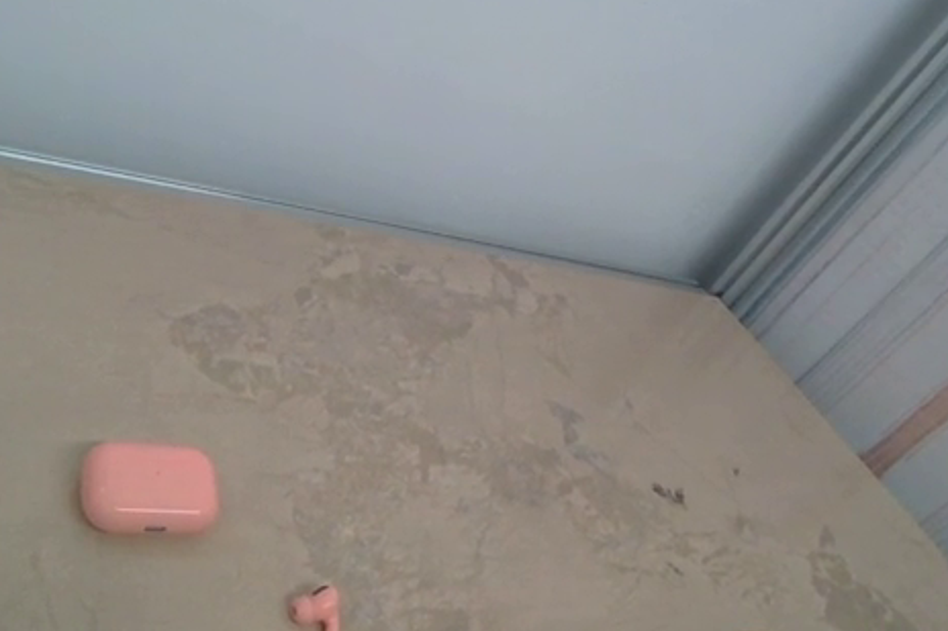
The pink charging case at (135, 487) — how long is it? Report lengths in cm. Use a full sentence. The maximum extent of the pink charging case at (135, 487) is roughly 5.8 centimeters.
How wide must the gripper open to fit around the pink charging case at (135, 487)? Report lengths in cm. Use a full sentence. A gripper closing on the pink charging case at (135, 487) needs an opening of about 4.0 centimeters.
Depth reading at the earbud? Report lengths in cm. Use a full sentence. The distance between the lens and the earbud is 35.7 centimeters.
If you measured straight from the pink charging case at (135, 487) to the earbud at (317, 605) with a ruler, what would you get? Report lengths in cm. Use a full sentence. In the real scene, the pink charging case at (135, 487) and the earbud at (317, 605) are separated by 9.6 centimeters, point to point.
